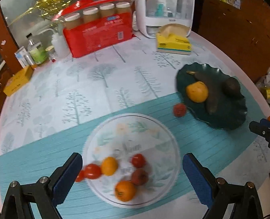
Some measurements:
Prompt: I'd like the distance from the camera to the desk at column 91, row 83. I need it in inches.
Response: Roughly 13.9 inches

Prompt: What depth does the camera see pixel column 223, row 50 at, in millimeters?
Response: Roughly 1410 millimeters

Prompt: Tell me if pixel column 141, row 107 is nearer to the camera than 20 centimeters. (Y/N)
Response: N

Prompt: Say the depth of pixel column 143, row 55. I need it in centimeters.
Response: Roughly 42.2 centimeters

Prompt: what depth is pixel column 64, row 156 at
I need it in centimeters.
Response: Roughly 23.4 centimeters

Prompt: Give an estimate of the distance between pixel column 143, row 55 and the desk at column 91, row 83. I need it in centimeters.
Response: Roughly 21.5 centimeters

